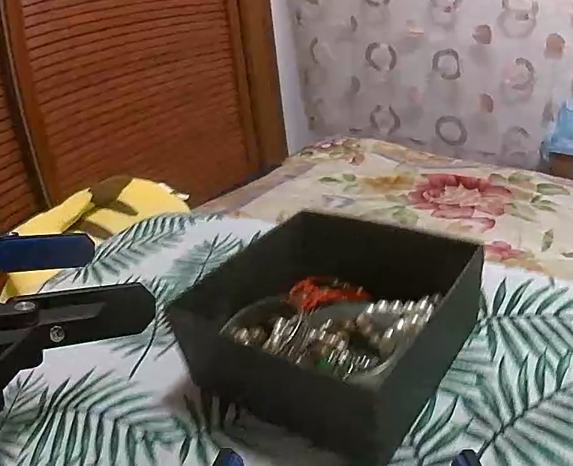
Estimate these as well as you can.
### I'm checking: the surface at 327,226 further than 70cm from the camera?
No.

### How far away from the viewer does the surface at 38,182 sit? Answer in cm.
Approximately 90.7cm.

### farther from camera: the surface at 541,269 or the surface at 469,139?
That would be the surface at 469,139.

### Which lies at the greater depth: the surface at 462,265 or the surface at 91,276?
My answer is the surface at 91,276.

